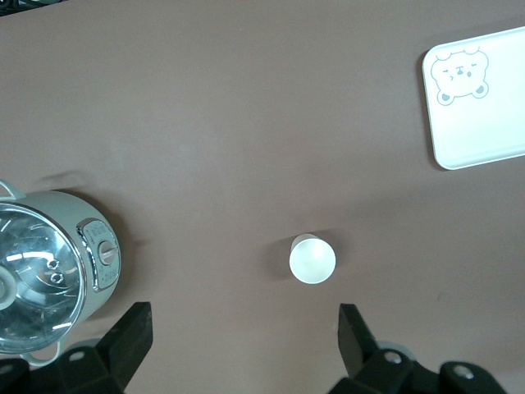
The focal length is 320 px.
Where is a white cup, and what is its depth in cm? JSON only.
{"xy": [312, 258], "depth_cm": 52.5}
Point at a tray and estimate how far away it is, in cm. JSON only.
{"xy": [472, 75], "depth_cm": 56.3}
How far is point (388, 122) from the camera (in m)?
0.58
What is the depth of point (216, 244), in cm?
60.9
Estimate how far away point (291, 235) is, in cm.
60.6
